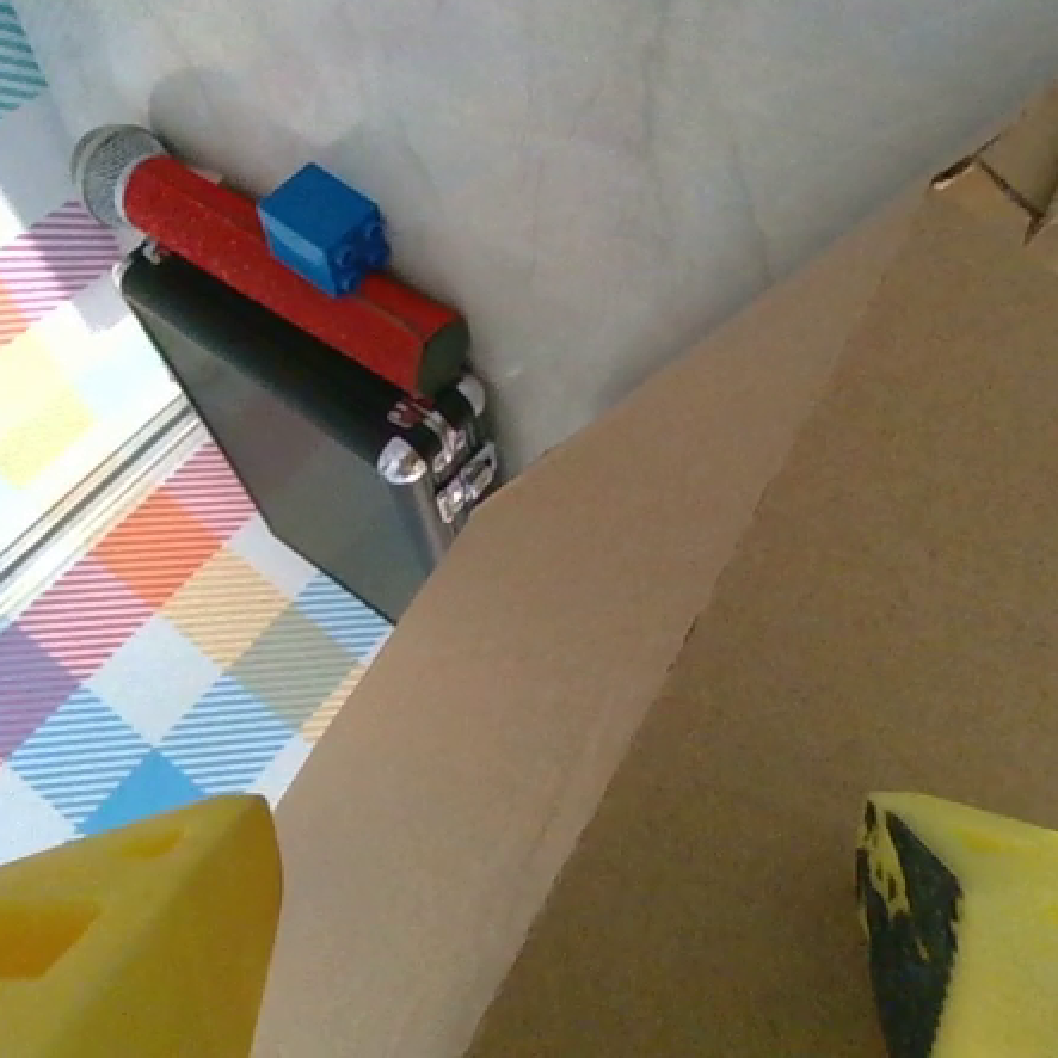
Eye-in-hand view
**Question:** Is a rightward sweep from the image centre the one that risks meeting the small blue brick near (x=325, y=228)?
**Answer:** no

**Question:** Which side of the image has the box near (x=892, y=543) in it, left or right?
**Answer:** right

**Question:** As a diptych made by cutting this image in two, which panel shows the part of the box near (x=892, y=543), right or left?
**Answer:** right

